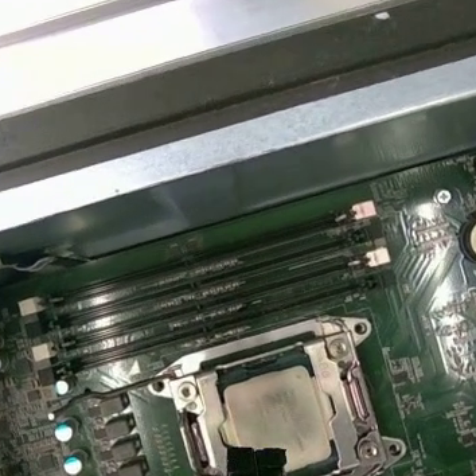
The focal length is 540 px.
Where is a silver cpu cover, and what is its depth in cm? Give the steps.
Location: (285, 387)
Edge pixels: (186, 443), (369, 391)
Span in the image = √((369 − 186)² + (443 − 391)²) = 190 px
Real span ≈ 8.3 cm
Depth = focal length × real span ÷ span in the image = 540 × 8.3 ÷ 190 = 23.6 cm
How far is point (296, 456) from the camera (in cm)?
22.9
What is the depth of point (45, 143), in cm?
9.2
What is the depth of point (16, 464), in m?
0.240
